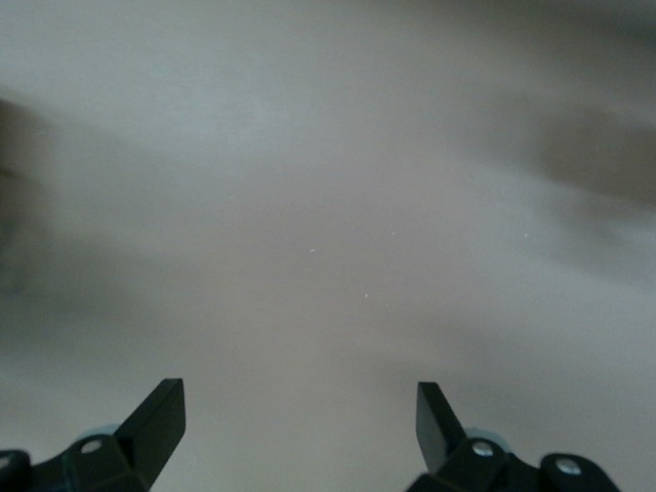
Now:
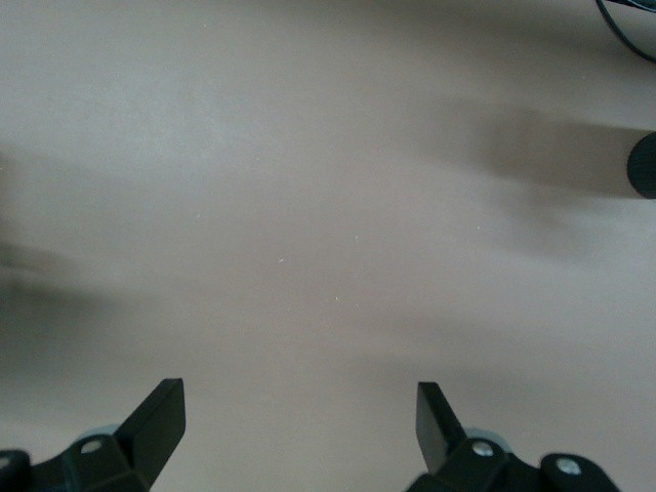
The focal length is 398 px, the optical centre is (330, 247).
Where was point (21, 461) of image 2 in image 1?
on the gripper
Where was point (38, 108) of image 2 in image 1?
[80, 74]
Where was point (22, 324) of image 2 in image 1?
[50, 290]
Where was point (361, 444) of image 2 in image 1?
[377, 447]
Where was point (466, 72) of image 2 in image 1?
[530, 64]
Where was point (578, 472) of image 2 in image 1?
on the gripper
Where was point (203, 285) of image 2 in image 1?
[230, 269]
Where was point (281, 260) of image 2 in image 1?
[312, 251]
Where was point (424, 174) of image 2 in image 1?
[473, 173]
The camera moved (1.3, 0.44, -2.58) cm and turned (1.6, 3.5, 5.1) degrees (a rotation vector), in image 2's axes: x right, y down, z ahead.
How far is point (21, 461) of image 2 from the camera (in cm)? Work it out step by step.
Same point in image 1: it moves with the camera, so can't triangulate
Depth ≈ 10.6 cm
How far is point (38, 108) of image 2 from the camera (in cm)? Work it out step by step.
Same point in image 1: (80, 74)
Lens distortion: small
Without the rotation = (80, 74) rotated by (-1.6, -3.5, -5.1) degrees = (33, 105)
Shift in x = 33 − 38 = -5 px, too small to triangulate
Depth ≈ 53.4 cm
